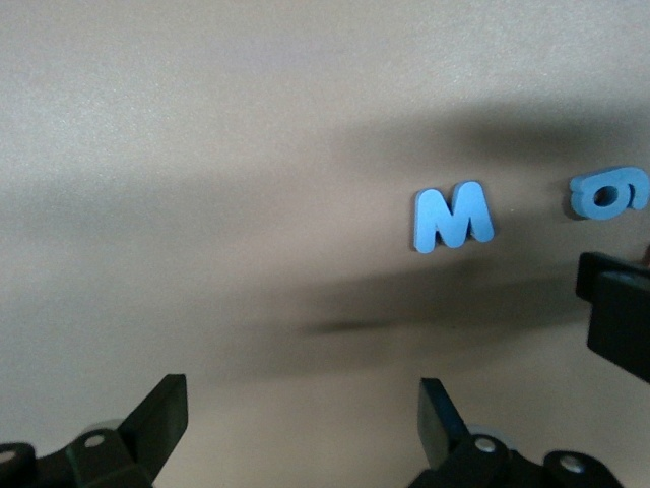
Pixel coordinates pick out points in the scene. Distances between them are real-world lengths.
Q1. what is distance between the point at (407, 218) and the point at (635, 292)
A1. 9.7 cm

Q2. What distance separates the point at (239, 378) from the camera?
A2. 22.4 cm

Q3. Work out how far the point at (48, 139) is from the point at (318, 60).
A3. 13.3 cm

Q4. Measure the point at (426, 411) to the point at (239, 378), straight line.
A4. 12.2 cm

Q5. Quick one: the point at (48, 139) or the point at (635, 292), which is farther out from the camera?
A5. the point at (48, 139)

